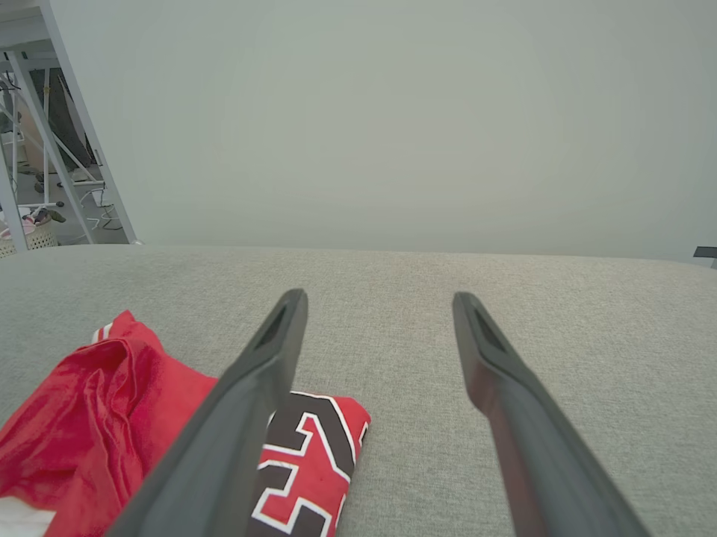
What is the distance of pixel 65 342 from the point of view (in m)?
0.340

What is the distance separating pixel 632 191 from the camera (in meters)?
0.572

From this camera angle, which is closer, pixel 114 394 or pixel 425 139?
pixel 114 394

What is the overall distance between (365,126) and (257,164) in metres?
0.228

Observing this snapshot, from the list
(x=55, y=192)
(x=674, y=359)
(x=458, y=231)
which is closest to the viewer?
(x=674, y=359)

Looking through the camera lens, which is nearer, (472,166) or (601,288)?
(601,288)

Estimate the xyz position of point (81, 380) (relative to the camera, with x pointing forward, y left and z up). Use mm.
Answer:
(231, 176, -71)

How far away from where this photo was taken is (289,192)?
2.377 feet

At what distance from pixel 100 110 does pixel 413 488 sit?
2.918 ft

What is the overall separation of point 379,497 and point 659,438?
17.9cm

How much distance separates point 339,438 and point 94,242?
167.7 cm

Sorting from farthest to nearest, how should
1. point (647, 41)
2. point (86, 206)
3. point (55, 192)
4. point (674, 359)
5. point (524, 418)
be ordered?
point (55, 192)
point (86, 206)
point (647, 41)
point (674, 359)
point (524, 418)

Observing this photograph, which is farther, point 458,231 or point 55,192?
point 55,192

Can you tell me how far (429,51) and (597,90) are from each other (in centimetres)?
25.3

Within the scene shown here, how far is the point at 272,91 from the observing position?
0.633 meters

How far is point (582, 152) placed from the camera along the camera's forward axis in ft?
1.847

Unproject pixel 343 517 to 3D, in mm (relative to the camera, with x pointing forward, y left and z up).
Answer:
(198, 8, -136)

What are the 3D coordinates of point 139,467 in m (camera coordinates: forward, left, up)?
(0.191, 0.115, -0.104)

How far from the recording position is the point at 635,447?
217mm

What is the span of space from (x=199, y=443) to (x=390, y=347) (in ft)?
0.816

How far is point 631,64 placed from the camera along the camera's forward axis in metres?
0.493

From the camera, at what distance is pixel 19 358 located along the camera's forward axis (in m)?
0.327

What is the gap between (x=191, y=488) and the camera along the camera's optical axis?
58mm
